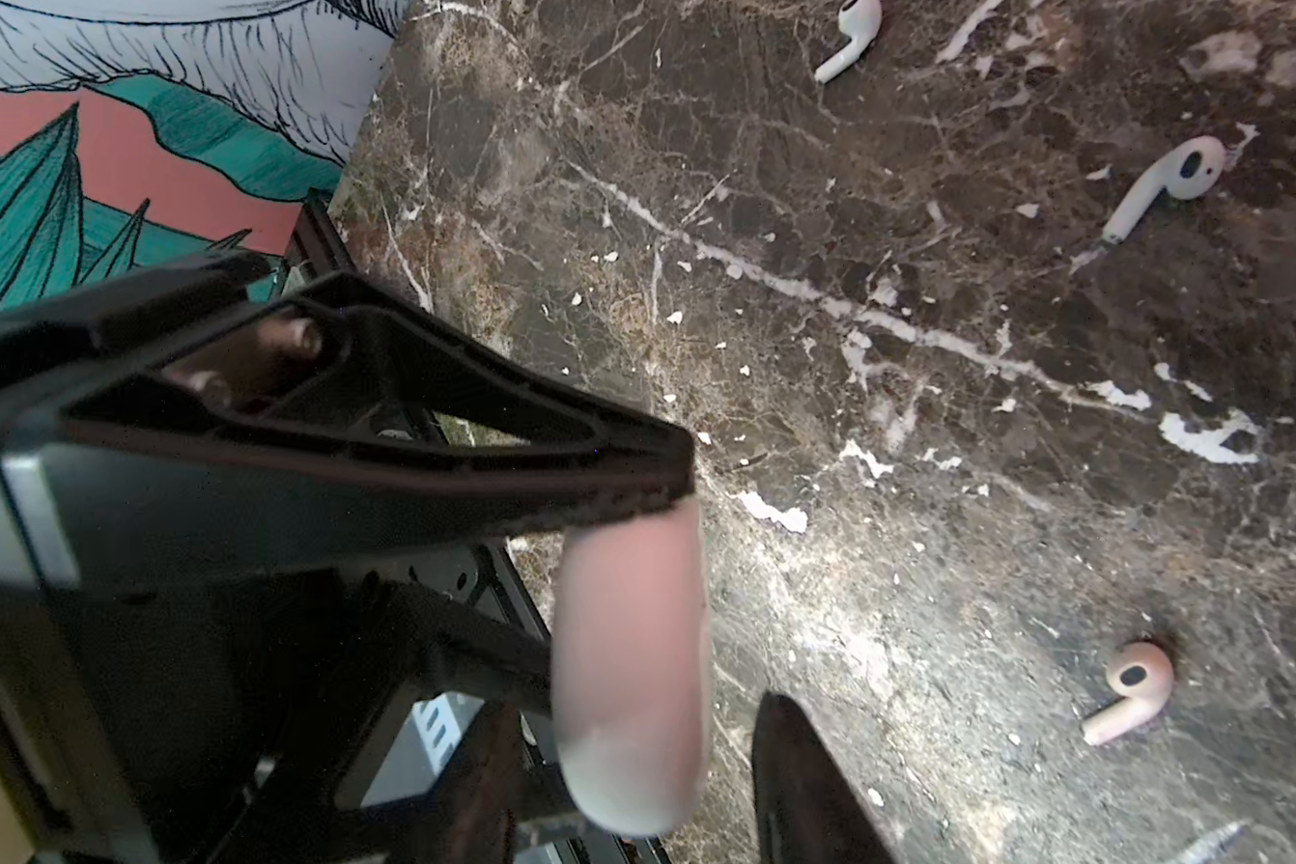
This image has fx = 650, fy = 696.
width across the case:
2.1 cm.
depth reading for the case:
8.3 cm.
